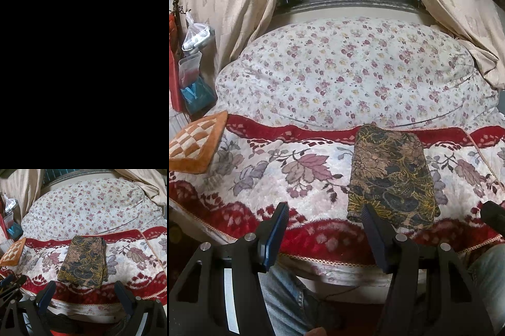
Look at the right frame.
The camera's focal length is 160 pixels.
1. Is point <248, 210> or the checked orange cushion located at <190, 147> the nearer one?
Point <248, 210> is closer to the camera.
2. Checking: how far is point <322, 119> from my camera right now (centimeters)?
The camera is 66.8 cm from point <322, 119>.
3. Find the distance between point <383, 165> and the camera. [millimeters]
Estimated at 392 mm.
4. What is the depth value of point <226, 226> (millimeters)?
Its depth is about 330 mm.
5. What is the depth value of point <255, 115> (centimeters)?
Approximately 69.6 cm.
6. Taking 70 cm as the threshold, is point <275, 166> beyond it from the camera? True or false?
false
